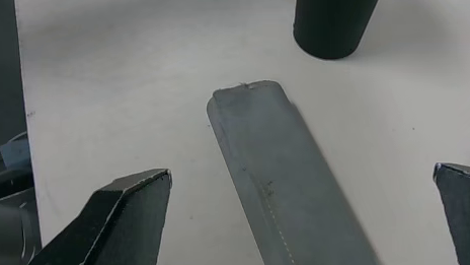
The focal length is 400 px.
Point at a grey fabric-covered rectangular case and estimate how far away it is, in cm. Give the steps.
Location: (289, 194)
Edge pixels: (244, 209), (332, 175)
Apparent size = √((332 − 244)² + (209 − 175)²) = 94 px
True size ≈ 5.8 cm
Depth = focal length × true size / apparent size = 400 × 5.8 / 94 = 24.7 cm
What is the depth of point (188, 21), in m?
0.354
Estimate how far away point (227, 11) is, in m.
0.365
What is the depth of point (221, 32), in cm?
34.8
